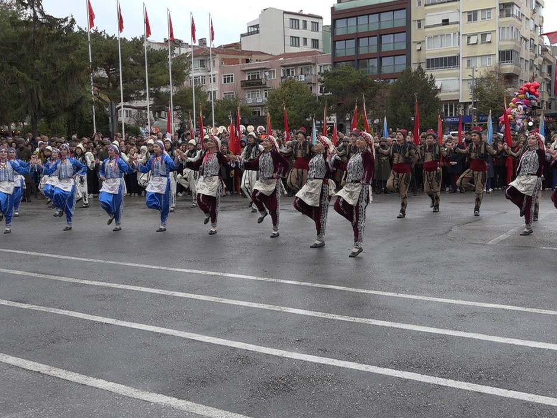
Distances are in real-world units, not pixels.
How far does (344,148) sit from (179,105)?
130 ft

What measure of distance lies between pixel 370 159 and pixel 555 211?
273 inches

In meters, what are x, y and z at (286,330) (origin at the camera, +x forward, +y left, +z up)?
(6.44, -0.08, -1.17)

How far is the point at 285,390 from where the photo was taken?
4.89 m

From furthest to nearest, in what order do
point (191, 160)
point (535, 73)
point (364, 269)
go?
point (535, 73) → point (191, 160) → point (364, 269)

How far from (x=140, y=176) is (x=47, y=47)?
14.8 m

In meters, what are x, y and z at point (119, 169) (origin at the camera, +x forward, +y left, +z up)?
(14.50, 3.45, 0.85)

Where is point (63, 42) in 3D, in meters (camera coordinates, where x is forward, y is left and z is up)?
(32.15, 10.37, 8.02)

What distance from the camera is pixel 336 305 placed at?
742 centimetres

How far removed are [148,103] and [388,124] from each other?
24.9 m

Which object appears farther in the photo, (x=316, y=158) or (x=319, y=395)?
(x=316, y=158)

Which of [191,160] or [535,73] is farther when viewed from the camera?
[535,73]

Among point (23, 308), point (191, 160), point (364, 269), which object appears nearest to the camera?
point (23, 308)

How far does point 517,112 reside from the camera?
30.1m

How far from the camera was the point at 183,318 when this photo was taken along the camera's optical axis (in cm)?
692

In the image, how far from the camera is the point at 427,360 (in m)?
5.49

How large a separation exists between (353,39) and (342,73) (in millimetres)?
14504

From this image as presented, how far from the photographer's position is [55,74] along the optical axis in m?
31.8

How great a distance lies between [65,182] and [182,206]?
4.52m

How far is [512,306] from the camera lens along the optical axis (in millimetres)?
7199

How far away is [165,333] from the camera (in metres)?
6.41

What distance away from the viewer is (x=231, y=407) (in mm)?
4603

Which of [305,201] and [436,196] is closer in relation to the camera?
[305,201]
